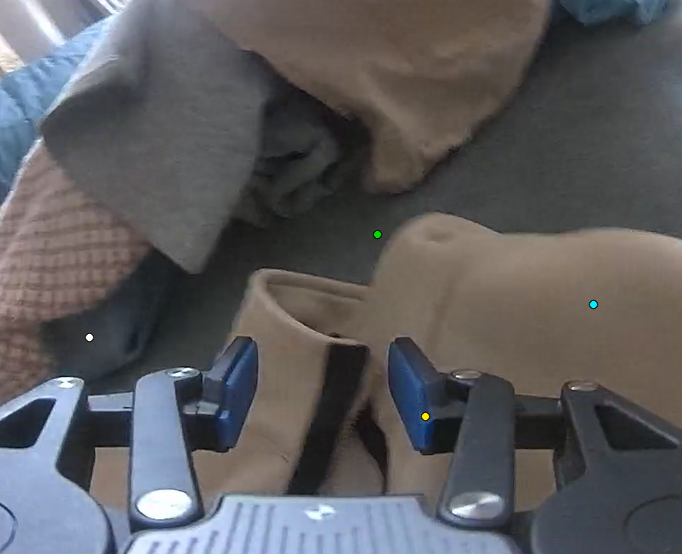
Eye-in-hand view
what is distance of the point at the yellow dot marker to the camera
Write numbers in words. Ten centimetres
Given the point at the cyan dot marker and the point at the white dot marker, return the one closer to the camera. The point at the cyan dot marker
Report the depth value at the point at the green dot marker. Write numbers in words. Thirty-four centimetres
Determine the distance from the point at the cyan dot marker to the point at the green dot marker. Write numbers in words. Nineteen centimetres
